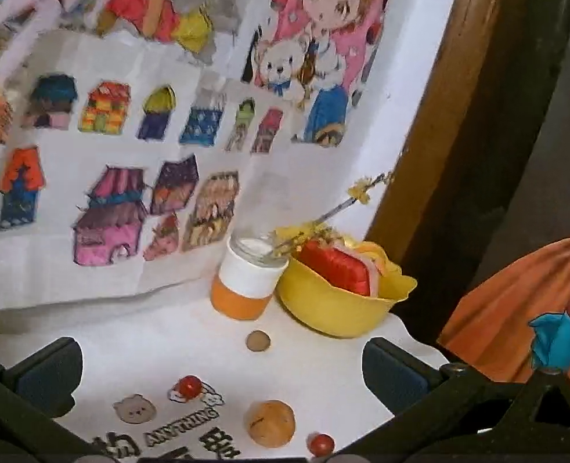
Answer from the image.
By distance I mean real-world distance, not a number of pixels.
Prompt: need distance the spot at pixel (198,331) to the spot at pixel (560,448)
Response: 49.1 centimeters

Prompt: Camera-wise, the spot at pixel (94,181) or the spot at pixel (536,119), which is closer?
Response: The spot at pixel (94,181)

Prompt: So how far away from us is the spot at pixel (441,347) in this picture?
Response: 90.6 centimeters

